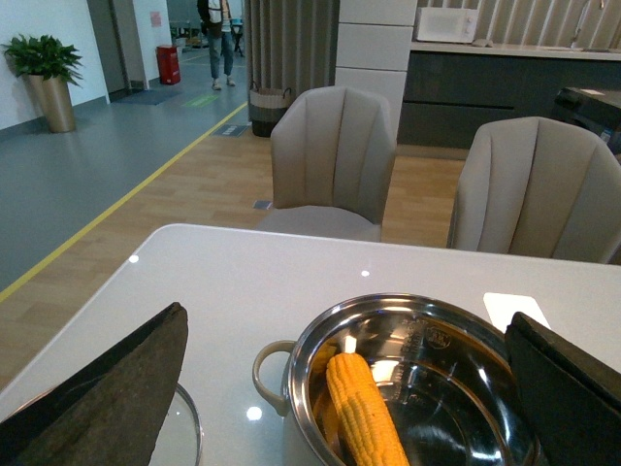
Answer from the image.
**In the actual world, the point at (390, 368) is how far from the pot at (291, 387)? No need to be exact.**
15 cm

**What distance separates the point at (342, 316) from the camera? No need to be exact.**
42 cm

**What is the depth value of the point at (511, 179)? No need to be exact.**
104 cm

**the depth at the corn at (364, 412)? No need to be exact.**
36 cm

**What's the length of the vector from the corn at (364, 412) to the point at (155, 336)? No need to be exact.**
32 cm

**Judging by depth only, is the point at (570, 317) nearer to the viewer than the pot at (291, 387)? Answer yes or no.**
No

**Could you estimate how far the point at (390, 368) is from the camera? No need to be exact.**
44 cm

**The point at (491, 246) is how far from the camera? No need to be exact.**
112 cm

